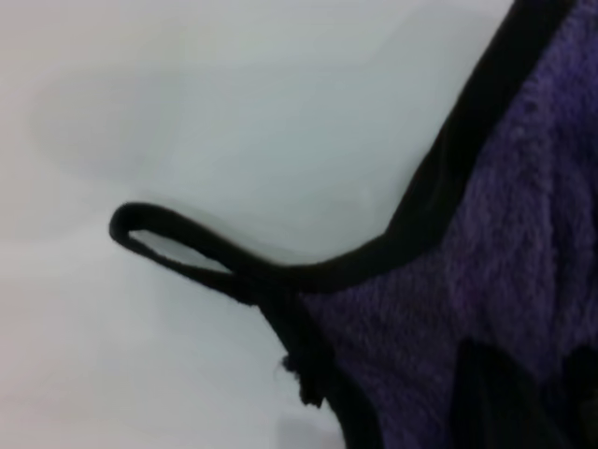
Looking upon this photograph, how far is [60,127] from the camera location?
0.16 m

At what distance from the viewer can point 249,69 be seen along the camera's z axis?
147 mm

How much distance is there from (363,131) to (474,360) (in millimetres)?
60

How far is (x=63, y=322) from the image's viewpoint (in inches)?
6.11

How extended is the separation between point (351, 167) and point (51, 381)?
99 mm

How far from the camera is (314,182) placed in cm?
14.3

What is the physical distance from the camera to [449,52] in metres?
0.14

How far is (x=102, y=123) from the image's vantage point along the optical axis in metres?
0.15

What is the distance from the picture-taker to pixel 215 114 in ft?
0.49

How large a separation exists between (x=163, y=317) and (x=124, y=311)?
0.01m

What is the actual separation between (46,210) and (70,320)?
3.1 cm

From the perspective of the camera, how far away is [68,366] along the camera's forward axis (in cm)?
15.4

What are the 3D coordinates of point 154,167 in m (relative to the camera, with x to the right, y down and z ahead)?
(-0.037, -0.016, 0.151)

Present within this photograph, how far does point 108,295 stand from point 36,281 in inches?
0.86

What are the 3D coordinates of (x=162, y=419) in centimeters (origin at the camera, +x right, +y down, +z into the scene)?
(-3.4, 5.0, 14.9)

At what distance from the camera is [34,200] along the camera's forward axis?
6.22 inches

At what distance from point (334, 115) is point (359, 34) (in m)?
0.02

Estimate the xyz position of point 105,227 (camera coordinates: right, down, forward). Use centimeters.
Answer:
(-5.1, 0.0, 15.3)
